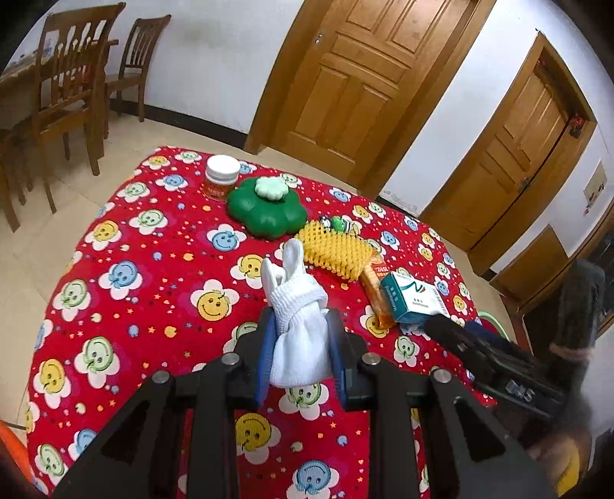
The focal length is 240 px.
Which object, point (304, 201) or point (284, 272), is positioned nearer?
point (284, 272)

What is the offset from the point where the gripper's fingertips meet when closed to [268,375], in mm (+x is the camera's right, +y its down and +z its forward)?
(-14, 12, -49)

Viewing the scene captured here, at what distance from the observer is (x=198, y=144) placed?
1.370m

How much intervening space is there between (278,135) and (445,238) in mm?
1687

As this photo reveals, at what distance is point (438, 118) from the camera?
1084 mm

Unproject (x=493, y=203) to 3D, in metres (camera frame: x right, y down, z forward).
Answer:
(1.651, -0.442, 1.544)

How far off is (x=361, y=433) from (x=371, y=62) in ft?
5.656

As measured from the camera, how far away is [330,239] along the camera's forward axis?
25.8 cm

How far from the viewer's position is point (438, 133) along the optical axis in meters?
1.147

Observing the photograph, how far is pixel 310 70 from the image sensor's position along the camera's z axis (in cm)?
122.6

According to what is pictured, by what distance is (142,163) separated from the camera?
0.833ft

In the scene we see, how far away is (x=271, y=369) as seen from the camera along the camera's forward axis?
0.321 ft

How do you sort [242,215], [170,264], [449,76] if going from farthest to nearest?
[449,76] → [242,215] → [170,264]

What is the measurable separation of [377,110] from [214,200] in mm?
1517

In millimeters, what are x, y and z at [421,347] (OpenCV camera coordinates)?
(132, 106, 228)

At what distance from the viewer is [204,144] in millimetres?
1394

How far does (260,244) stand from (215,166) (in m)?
0.103

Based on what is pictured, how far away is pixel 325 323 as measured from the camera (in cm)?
10.9

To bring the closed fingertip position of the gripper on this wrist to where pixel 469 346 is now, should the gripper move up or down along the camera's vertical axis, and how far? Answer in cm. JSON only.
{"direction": "down", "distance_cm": 2.0}

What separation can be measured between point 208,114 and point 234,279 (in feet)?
5.411

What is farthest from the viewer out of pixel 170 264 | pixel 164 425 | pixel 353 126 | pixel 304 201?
pixel 353 126

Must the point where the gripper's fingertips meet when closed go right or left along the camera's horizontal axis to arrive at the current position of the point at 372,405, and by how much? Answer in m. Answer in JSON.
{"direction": "right", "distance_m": 0.021}

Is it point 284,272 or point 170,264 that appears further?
point 170,264

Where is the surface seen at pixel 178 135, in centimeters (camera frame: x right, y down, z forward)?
(-90.6, -85.0, 136.5)

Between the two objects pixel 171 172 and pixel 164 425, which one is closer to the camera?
pixel 164 425

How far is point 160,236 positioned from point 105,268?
0.213ft

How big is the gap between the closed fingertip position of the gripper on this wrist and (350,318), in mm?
107
